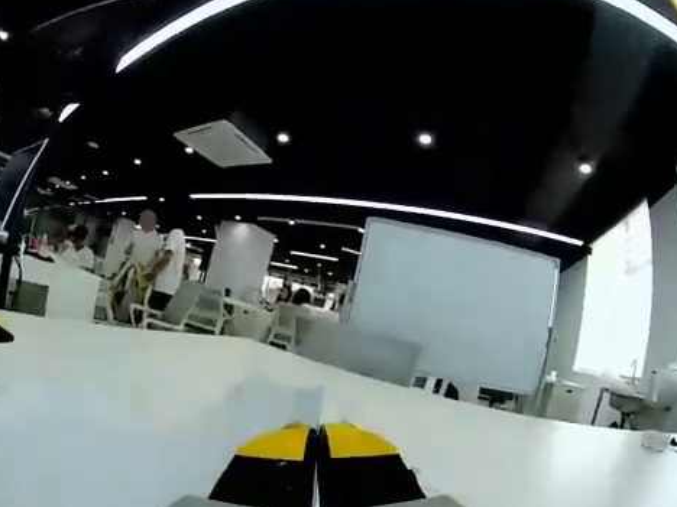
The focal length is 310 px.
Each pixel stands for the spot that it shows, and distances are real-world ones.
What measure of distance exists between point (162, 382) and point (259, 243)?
4681 mm

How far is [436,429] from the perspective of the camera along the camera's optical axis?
487mm

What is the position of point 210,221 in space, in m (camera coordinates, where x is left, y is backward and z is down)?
(2.296, -5.155, -0.619)

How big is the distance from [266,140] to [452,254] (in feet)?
9.360

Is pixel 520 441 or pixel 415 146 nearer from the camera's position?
pixel 520 441

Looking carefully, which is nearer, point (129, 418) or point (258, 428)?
point (129, 418)

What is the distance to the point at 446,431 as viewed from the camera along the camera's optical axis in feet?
1.592

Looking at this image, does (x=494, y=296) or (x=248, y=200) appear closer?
(x=494, y=296)

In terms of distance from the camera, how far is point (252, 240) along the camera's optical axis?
192.89 inches

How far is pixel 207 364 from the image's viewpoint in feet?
1.865

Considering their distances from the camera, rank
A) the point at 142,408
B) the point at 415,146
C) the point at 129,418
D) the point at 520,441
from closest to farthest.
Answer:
the point at 129,418 → the point at 142,408 → the point at 520,441 → the point at 415,146

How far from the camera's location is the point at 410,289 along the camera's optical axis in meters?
1.219

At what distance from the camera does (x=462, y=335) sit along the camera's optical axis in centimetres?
113.6

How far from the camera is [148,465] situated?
0.171 metres

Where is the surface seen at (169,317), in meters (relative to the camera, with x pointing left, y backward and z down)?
(1.311, -2.073, 0.472)

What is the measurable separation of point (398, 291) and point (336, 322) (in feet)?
0.950

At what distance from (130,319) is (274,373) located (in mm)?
2053

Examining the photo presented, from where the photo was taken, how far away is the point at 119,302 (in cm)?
203.8

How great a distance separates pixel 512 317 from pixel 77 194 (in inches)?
266.89

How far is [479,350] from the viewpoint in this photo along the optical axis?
1108 mm

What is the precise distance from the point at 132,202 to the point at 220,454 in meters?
6.146

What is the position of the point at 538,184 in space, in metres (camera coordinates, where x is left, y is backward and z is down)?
(-2.400, -3.018, -0.898)

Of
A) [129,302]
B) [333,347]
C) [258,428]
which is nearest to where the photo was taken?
[258,428]
